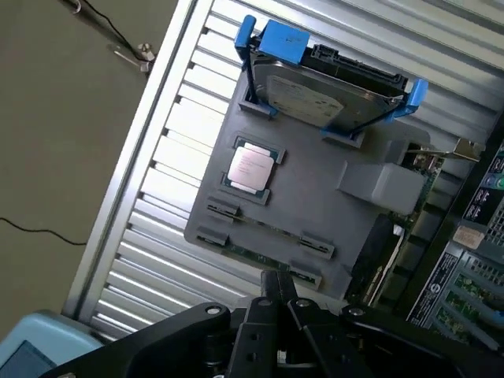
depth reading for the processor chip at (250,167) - 12.9 inches.
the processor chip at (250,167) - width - 1.7 inches.
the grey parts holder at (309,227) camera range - 13.6 inches.
